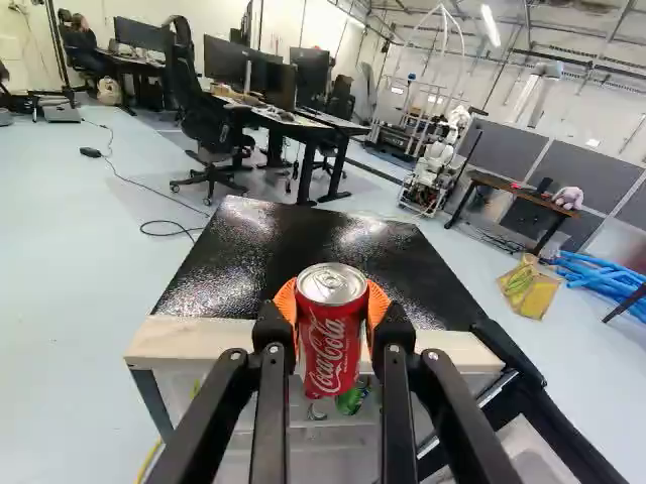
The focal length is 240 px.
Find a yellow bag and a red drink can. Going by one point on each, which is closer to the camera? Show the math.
Yellow bag: at (528, 287), depth ≈ 179.1 cm
Red drink can: at (330, 287), depth ≈ 17.8 cm
Comparison: 17.8 < 179.1
Closer: red drink can
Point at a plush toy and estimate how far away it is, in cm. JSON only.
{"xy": [568, 197], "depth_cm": 222.9}
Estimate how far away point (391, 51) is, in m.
5.970
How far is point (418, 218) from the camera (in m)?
2.927
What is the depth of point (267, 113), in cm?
181.6
